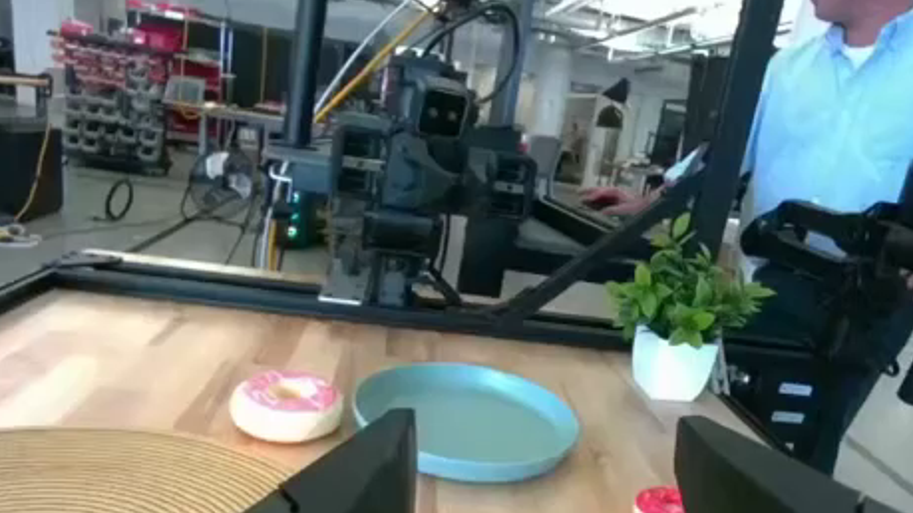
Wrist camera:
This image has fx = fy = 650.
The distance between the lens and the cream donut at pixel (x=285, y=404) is 44 cm.
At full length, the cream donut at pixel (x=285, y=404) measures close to 8 cm.
